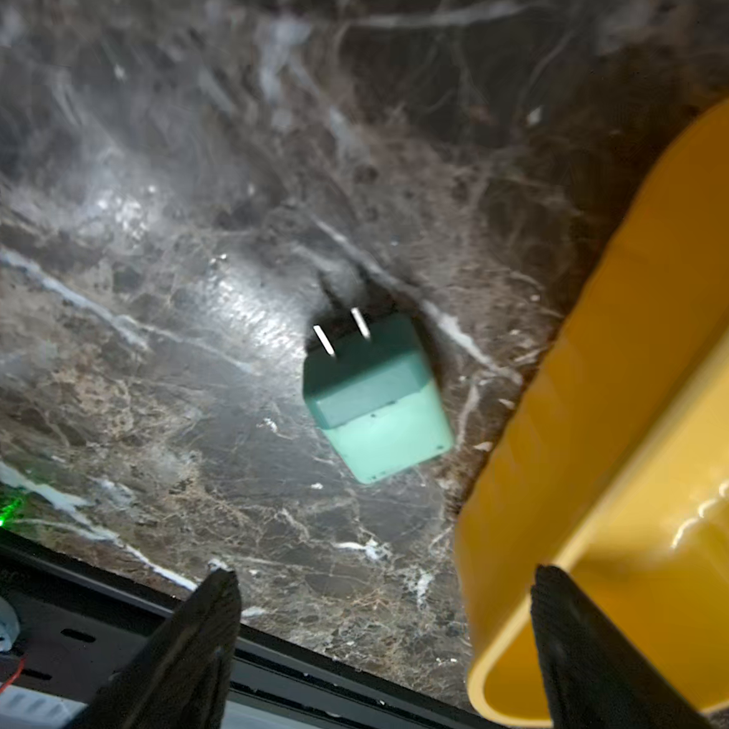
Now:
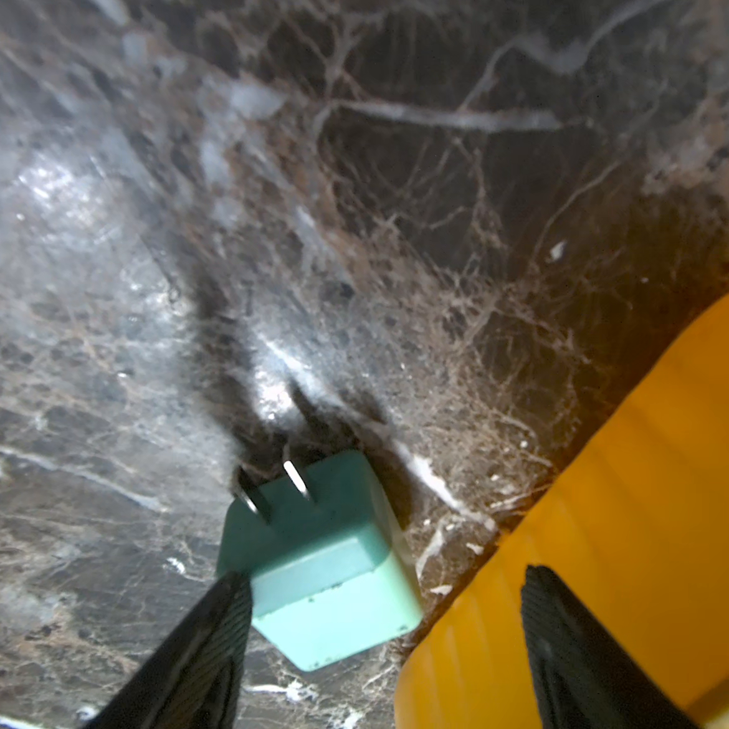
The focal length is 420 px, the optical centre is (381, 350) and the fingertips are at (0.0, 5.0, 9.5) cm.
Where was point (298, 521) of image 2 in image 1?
[361, 354]
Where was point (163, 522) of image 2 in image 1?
[258, 385]
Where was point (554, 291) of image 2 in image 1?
[538, 153]
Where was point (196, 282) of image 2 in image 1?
[265, 179]
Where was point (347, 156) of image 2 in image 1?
[362, 62]
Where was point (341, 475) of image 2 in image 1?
[386, 326]
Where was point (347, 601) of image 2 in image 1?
[400, 417]
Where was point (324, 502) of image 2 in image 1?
[379, 341]
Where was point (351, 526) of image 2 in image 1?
[401, 354]
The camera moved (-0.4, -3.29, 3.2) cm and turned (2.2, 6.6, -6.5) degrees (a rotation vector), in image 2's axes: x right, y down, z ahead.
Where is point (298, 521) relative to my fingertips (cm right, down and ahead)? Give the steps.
In image 1: (361, 354)
Lens distortion: small
Corrected for the turn = (361, 354) rotated by (-2.2, -6.6, 6.5) degrees = (311, 365)
Parallax in y = 365 - 521 = -156 px
Pixels from centre = 365 - 350 = 15 px
Depth = (focal length * move down - pixels from centre * move ahead) / parallax = (420 * (-3.29) - 15 * 3.2) / (-156) = (-1381.8 - 48) / (-156) = -1429.8 / (-156) = 9.2 cm
Right of the camera ≈ -1.8 cm
Down from the camera ≈ 3.5 cm
Offset = (right, down, depth) - fingertips = (-1.8, 3.5, 9.2) - (0.0, 5.0, 9.5) = (-1.8, -1.5, -0.3) cm
Between the fingers? maybe
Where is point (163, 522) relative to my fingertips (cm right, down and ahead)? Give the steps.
In image 1: (258, 385)
Lens distortion: small
Corrected for the turn = (258, 385) rotated by (-2.2, -6.6, 6.5) degrees = (199, 385)
Parallax in y = 385 - 522 = -137 px
Pixels from centre = 385 - 350 = 35 px
Depth = (focal length * move down - pixels from centre * move ahead) / parallax = (420 * (-3.29) - 35 * 3.2) / (-137) = (-1381.8 - 112) / (-137) = -1493.8 / (-137) = 10.9 cm
Right of the camera ≈ -5.7 cm
Down from the camera ≈ 4.2 cm
Offset = (right, down, depth) - fingertips = (-5.7, 4.2, 10.9) - (0.0, 5.0, 9.5) = (-5.7, -0.8, 1.4) cm
Between the fingers? no
